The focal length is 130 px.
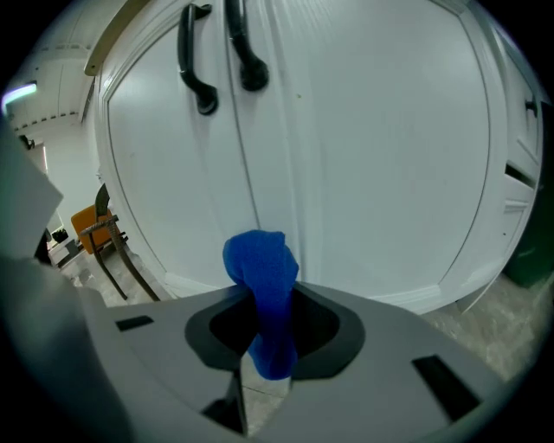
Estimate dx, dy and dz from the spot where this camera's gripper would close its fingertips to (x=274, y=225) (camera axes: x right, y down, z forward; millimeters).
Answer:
(4, -47, 3)

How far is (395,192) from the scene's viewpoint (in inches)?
3.01

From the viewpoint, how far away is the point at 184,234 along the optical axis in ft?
0.475

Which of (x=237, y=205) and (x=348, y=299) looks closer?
(x=348, y=299)

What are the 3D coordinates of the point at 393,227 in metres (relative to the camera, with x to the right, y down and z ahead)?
(0.097, 0.008, 0.089)

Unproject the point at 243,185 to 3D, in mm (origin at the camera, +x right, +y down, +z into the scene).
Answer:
(-26, -25, 97)

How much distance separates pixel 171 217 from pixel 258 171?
0.429 ft

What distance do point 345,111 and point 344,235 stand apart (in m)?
0.091

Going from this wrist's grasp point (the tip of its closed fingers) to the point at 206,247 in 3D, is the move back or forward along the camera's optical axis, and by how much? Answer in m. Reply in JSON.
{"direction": "forward", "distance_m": 0.040}

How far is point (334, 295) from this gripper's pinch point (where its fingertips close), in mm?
55

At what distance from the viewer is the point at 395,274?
0.364 ft

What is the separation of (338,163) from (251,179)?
62 mm

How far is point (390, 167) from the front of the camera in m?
0.070

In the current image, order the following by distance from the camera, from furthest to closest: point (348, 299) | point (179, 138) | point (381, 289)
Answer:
point (381, 289) → point (179, 138) → point (348, 299)

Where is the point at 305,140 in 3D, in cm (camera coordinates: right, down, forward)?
(1.7, -4.9, 7.5)

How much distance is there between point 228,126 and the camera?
7.8 centimetres

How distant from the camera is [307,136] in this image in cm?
7.3

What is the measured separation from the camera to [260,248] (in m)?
0.086

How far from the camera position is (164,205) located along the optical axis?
0.425 ft

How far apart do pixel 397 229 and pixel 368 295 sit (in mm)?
103

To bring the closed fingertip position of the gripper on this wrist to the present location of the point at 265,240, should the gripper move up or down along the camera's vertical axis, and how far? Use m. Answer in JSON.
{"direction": "up", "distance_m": 0.037}

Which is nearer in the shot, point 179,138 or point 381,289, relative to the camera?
point 179,138

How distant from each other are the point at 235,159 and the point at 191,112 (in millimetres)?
56

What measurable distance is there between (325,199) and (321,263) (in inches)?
2.58

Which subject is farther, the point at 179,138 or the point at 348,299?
the point at 179,138

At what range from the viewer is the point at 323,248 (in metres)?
0.112

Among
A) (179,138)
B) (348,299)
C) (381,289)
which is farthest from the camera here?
(381,289)
